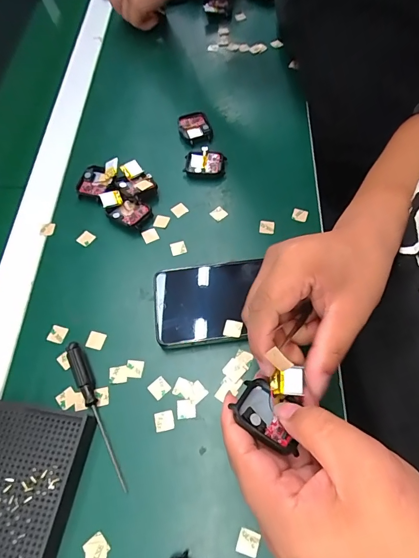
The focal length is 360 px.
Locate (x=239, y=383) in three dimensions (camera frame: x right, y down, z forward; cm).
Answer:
(2.7, 9.3, 31.6)

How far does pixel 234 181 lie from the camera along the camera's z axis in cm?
43.1

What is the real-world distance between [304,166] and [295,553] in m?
0.39

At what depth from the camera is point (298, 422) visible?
19.9cm

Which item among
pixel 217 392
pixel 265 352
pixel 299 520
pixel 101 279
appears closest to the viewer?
pixel 299 520

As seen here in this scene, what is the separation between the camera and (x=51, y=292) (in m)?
0.38

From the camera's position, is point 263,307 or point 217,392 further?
point 217,392

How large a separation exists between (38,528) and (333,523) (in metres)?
0.22

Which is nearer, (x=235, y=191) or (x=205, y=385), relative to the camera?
(x=205, y=385)

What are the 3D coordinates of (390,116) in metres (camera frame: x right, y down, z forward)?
(0.227, -0.204, 0.445)

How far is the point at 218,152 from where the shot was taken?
1.447 ft

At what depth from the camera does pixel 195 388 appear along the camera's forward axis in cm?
31.6

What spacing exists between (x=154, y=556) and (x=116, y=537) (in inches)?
1.24

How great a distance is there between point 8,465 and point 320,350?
25.5 centimetres

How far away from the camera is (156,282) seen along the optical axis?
14.01 inches

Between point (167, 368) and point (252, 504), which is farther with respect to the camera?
point (167, 368)

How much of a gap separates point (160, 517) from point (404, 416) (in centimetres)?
20.0

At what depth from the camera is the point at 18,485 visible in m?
0.28

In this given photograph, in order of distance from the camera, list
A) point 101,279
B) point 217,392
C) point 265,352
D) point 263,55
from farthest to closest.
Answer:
point 263,55, point 101,279, point 217,392, point 265,352

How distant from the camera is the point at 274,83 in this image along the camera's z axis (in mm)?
512

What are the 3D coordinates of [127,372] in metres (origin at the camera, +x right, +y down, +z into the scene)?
(-0.073, 0.084, 0.329)

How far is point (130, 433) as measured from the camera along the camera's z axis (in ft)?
1.00

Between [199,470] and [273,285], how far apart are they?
0.562 ft
